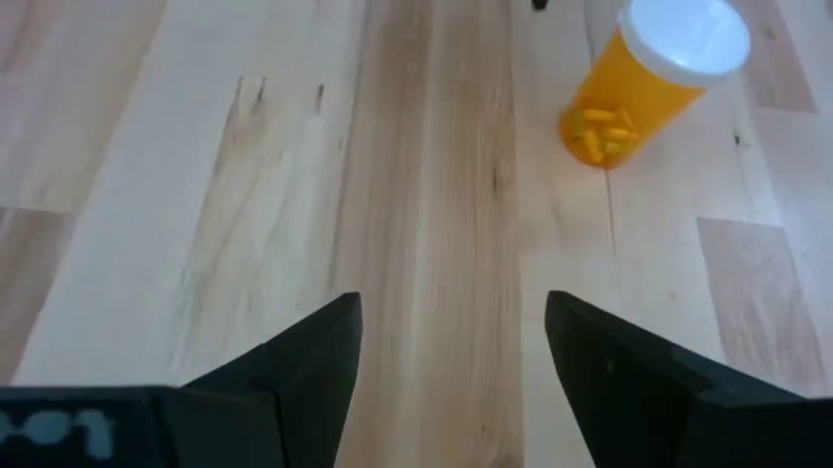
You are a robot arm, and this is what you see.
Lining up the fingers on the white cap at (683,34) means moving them 8.0 centimeters right and 7.2 centimeters up.
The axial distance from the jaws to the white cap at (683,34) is 6.2 centimeters.
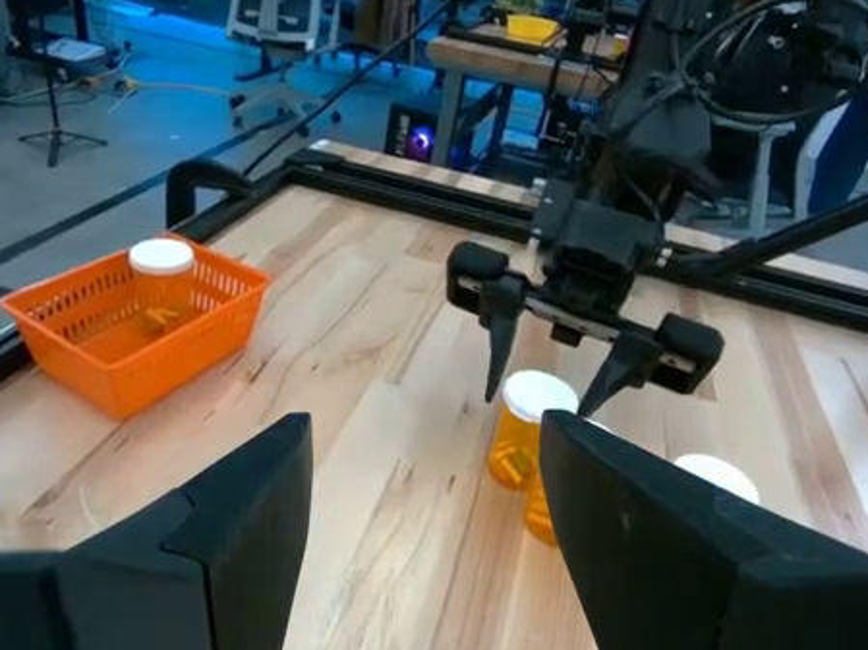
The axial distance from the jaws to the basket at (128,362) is 24.9 centimeters.
